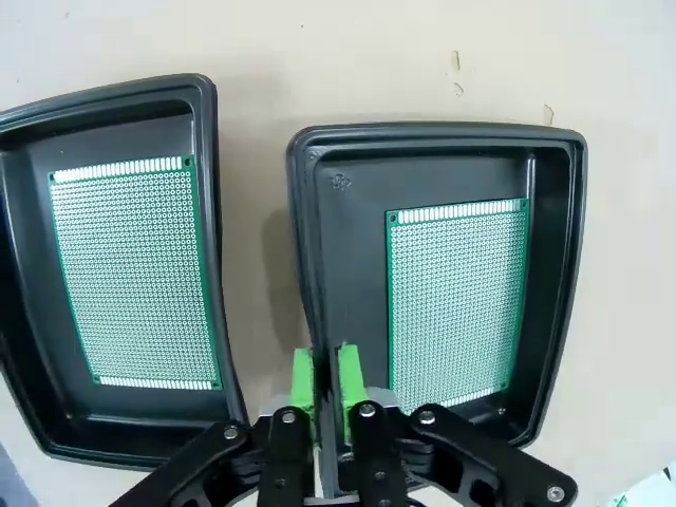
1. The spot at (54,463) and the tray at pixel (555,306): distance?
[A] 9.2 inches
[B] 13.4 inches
[B]
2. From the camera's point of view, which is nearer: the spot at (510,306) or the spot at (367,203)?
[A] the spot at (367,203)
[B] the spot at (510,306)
[A]
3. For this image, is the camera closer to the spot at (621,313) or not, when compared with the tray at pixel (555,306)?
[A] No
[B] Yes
[A]
